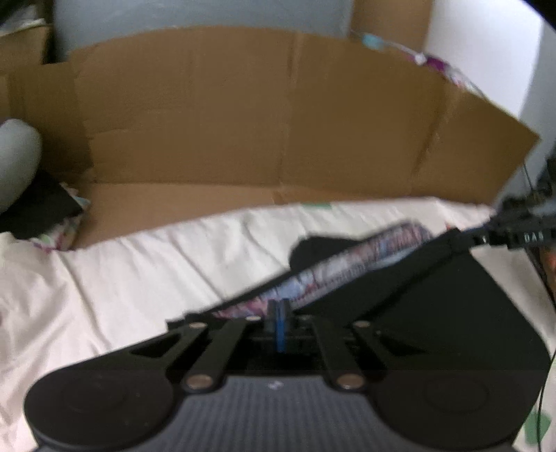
Work out how far pixel 279,247 is from the camera's viewpoint. In cm, please. Number only.
25.5

Depth to pixel 396,40, please. In cm, please. Number only.
43.1

Estimate the camera's range to pixel 184,49. In cm, please. Number only.
22.0

what depth is pixel 341,163 at
In cm, please. Number only.
33.6

